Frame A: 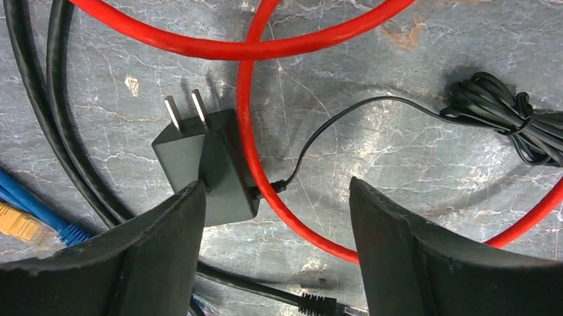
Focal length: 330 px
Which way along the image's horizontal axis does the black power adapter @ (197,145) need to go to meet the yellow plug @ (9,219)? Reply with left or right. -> Left
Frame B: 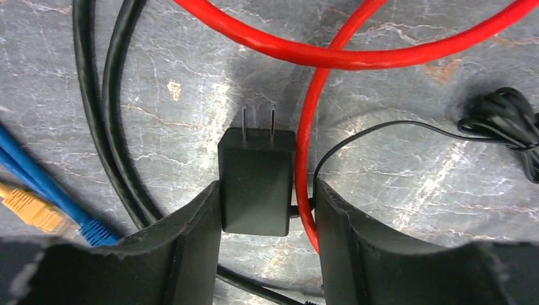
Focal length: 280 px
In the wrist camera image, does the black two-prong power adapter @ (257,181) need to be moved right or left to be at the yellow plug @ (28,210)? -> Left
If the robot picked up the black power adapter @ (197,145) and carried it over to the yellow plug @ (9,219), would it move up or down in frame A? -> Down
